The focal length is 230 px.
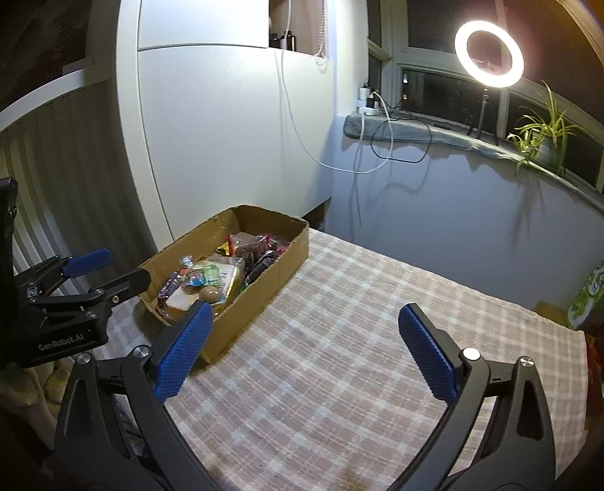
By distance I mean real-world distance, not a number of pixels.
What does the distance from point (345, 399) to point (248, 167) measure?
1.596ft

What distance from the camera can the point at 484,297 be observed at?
293mm

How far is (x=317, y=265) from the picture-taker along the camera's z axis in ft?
1.250

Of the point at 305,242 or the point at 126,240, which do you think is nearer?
the point at 305,242

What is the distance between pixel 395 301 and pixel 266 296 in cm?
18.4

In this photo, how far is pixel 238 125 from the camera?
1.444 ft

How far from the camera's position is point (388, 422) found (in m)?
0.171

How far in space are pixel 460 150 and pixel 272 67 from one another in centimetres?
56.4

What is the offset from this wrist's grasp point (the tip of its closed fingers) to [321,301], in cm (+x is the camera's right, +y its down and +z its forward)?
(2.3, 5.2, 18.9)

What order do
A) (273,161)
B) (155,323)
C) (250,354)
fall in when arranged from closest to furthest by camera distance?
(250,354)
(155,323)
(273,161)

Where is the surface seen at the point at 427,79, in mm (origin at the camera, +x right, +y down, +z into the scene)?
(738, -952, 1004)

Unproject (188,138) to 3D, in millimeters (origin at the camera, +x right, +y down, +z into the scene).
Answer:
(-210, -182, 360)

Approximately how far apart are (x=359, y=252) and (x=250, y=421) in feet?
1.041

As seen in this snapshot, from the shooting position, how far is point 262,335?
27.1 cm

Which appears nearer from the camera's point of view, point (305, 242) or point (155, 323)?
point (155, 323)

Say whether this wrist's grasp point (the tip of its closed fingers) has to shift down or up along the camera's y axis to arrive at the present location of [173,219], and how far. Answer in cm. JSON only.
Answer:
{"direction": "up", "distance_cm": 7.2}

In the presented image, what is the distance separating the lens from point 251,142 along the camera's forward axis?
490mm

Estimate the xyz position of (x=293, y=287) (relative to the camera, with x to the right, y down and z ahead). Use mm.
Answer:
(-15, 73, 343)

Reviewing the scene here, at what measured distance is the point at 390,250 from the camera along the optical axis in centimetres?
85.0

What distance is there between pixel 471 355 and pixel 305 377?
0.678 ft

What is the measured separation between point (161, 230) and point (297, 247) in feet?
0.828

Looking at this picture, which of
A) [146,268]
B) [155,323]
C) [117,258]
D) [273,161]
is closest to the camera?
[155,323]

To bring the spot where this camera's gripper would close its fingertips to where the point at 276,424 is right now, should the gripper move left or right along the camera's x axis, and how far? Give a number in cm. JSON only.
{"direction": "left", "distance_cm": 2.8}

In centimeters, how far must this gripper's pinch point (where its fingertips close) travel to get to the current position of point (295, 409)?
15.2

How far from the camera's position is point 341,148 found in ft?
2.537

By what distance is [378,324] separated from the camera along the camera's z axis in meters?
0.282

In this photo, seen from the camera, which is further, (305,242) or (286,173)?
(286,173)
